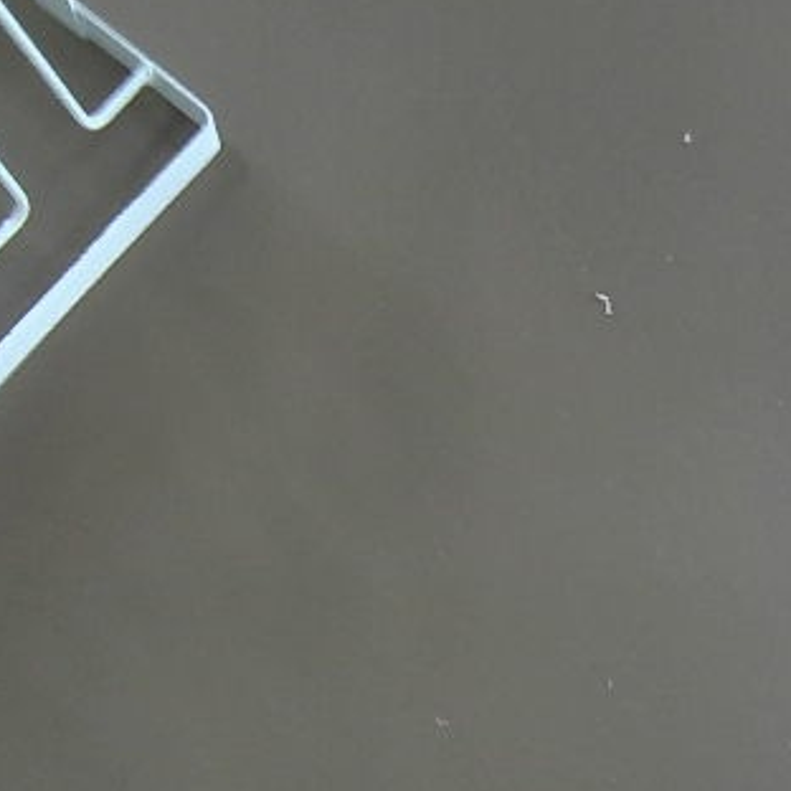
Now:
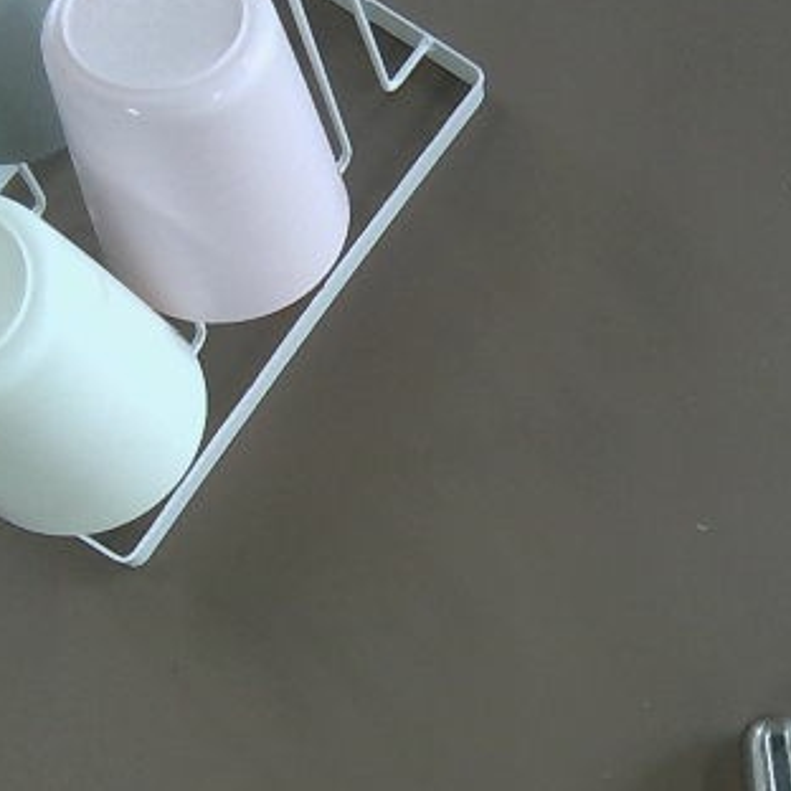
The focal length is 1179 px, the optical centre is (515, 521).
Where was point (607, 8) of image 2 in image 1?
[387, 51]
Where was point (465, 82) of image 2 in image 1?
[194, 124]
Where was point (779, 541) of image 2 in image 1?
[536, 743]
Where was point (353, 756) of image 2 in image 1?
out of view
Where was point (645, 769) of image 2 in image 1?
out of view
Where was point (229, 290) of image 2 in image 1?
out of view
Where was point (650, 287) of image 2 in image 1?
[405, 406]
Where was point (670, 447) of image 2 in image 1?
[410, 613]
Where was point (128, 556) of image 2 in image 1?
out of view
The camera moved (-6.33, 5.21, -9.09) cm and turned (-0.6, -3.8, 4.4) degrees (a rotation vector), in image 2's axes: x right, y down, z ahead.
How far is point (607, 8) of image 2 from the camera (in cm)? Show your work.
Same point in image 1: (387, 51)
Lens distortion: small
With the camera's turn undone = (387, 51) rotated by (0.6, 3.8, -4.4) degrees = (429, 48)
Disparity in x = 429 - 607 = -178 px
Pixels from centre = 429 - 515 = -86 px
Depth = (focal length * move right - pixels from centre * move ahead) / disparity = (1179 * (-6.33) - (-86) * (-9.09)) / (-178) = (-7463.07 - 781.74) / (-178) = -8244.81 / (-178) = 46.3 cm
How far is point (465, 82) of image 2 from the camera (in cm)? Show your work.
Same point in image 1: (194, 124)
Lens distortion: small
With the camera's turn undone = (194, 124) rotated by (0.6, 3.8, -4.4) degrees = (246, 139)
Disparity in x = 246 - 465 = -219 px
Pixels from centre = 246 - 515 = -269 px
Depth = (focal length * move right - pixels from centre * move ahead) / disparity = (1179 * (-6.33) - (-269) * (-9.09)) / (-219) = (-7463.07 - 2445.21) / (-219) = -9908.28 / (-219) = 45.2 cm
